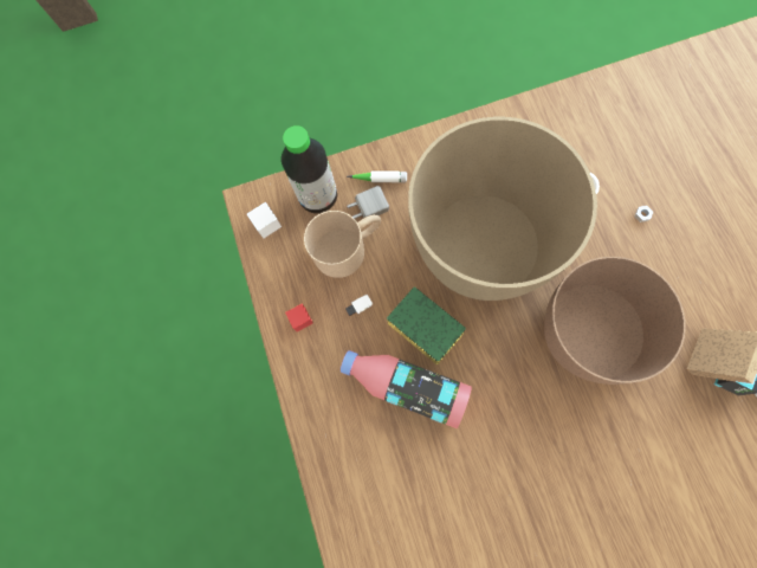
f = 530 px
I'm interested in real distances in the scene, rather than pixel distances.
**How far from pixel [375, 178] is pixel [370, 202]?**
~4 centimetres

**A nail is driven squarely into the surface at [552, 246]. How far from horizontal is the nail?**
~14°

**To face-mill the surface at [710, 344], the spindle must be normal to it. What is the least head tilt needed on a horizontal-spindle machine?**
~31°

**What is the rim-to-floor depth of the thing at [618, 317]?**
~9 centimetres

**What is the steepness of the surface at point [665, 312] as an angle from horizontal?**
~85°

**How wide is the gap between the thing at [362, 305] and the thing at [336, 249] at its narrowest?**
~4 centimetres

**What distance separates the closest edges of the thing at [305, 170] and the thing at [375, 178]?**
~2 centimetres

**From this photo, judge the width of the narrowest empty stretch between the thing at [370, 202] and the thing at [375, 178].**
~1 centimetre

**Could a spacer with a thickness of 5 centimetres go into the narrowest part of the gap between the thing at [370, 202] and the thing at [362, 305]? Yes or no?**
Yes

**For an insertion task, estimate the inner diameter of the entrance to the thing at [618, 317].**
~15 centimetres

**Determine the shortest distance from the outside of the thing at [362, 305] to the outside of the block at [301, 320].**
~5 centimetres

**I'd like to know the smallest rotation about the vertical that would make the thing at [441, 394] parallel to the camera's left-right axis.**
~21°

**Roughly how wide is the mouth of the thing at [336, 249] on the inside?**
~7 centimetres

